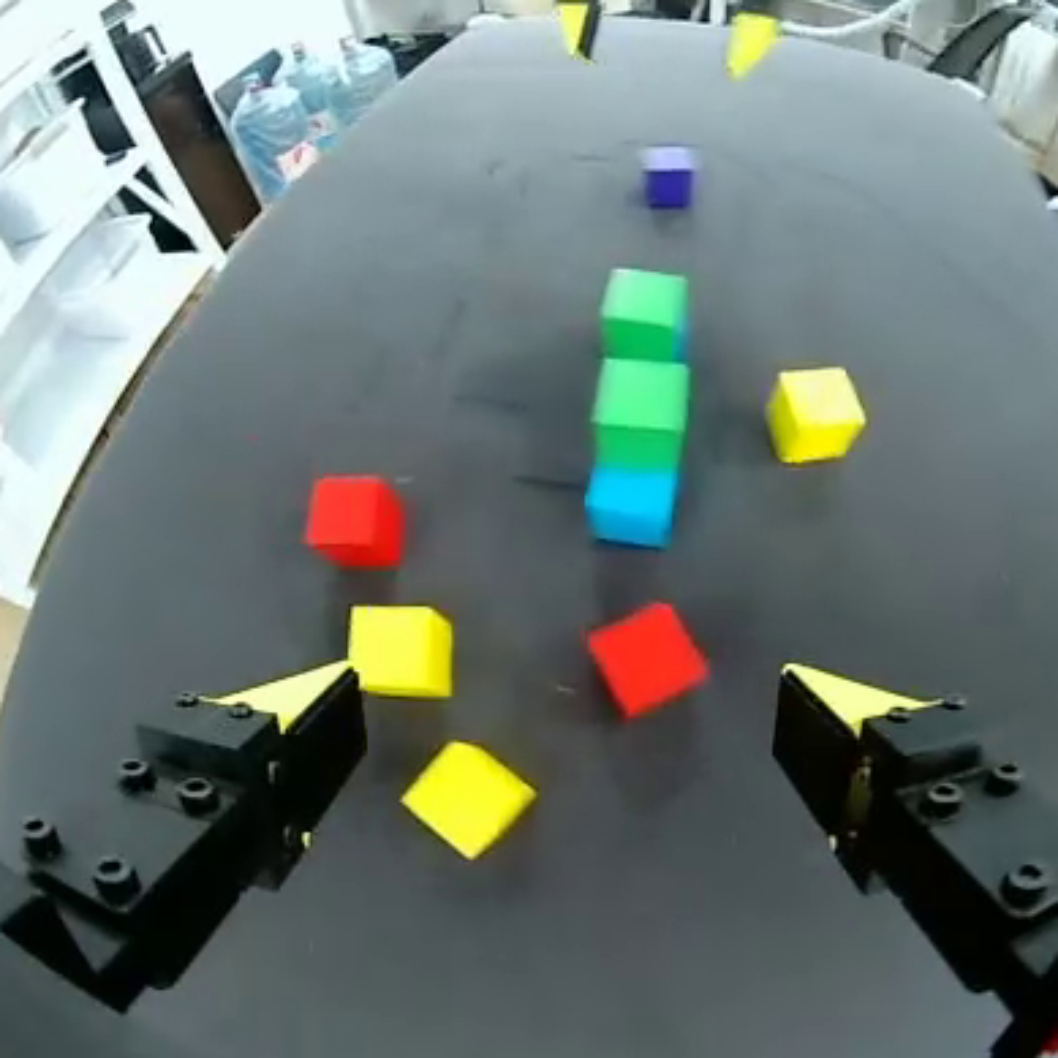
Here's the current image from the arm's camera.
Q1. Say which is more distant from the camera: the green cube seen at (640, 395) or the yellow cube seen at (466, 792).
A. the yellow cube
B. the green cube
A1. B. the green cube

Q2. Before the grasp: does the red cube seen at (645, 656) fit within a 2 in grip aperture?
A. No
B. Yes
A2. B. Yes

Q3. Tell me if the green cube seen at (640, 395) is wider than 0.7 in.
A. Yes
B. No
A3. A. Yes

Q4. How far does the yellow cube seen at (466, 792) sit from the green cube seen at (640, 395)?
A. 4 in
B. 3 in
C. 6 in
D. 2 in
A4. C. 6 in

